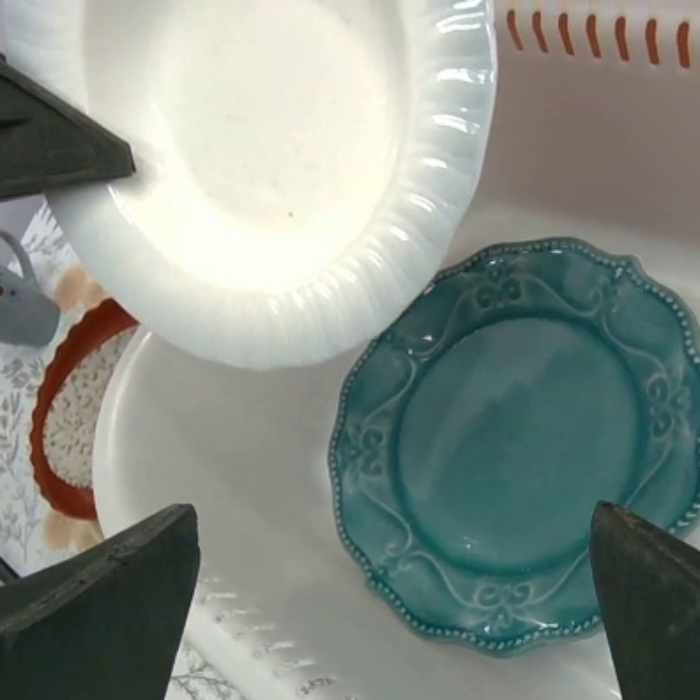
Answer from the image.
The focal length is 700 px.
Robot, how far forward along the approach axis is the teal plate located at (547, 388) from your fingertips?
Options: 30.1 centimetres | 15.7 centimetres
15.7 centimetres
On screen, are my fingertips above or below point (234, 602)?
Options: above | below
above
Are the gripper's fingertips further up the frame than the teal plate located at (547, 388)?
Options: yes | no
no
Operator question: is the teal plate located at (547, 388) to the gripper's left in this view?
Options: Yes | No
No
